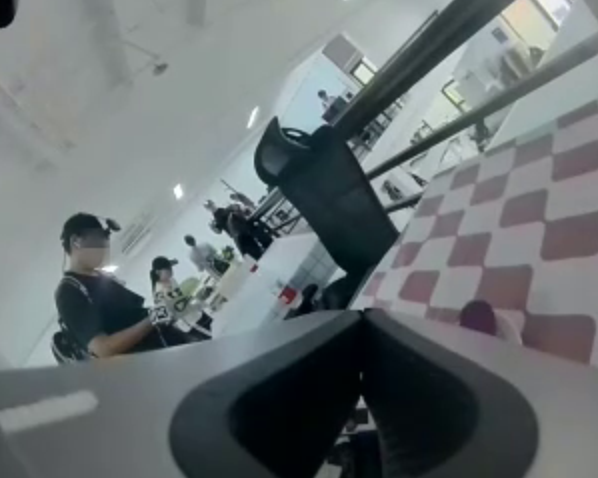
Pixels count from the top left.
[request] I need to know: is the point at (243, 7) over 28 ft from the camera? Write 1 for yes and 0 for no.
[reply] 0
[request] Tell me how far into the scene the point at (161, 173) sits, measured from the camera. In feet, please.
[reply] 15.8 ft.
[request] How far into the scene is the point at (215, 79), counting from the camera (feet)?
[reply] 14.1 ft.
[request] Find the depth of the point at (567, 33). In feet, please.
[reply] 3.2 ft.
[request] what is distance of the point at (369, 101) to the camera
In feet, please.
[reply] 2.5 ft.
